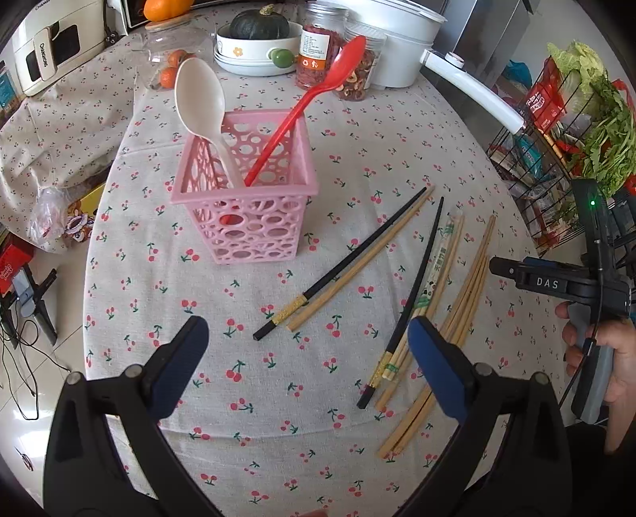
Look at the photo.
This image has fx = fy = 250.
Q: For point <227, 86> and point <291, 251>, which is farther from the camera?
A: point <227, 86>
Q: So how far away from us is point <373, 304> in this picture (mm)? Digits only.
A: 199
Q: Point <128, 220>: how much farther than point <240, 117> (mm)? Digits only.
A: 59
Q: Report the depth value at point <289, 425>. Answer in mm. Digits only.
A: 150
Q: What's the z-distance of point <115, 267> from the camera (mm)? Digits only.
A: 179
